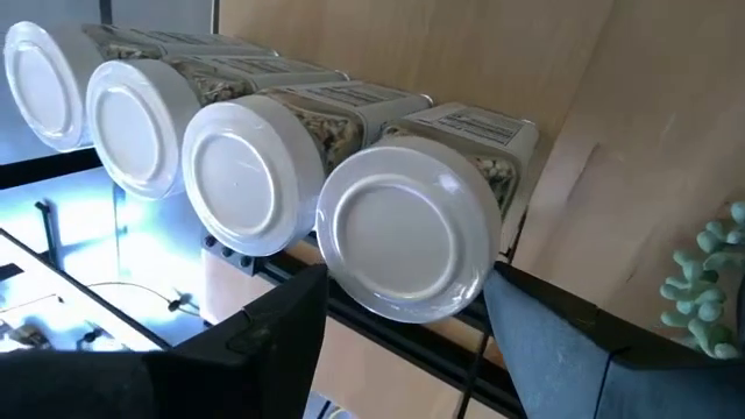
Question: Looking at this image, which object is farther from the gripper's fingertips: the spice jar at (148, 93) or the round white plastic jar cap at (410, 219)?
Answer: The spice jar

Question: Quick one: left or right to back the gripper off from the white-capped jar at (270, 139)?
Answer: Right

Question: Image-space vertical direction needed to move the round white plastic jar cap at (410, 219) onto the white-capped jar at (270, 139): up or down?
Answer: Up

